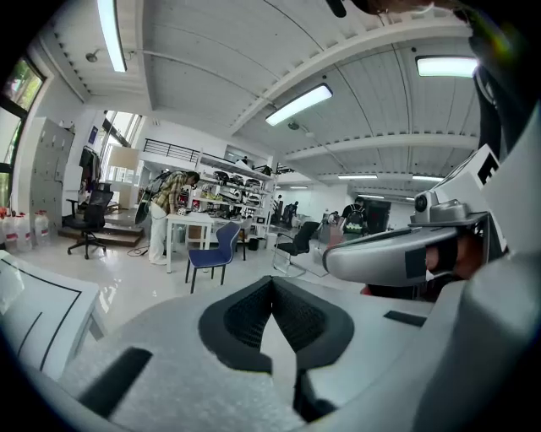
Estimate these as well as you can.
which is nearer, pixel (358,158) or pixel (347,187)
Pixel (358,158).
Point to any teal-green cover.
Not in the image.
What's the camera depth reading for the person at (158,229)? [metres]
Around 1.42 m.
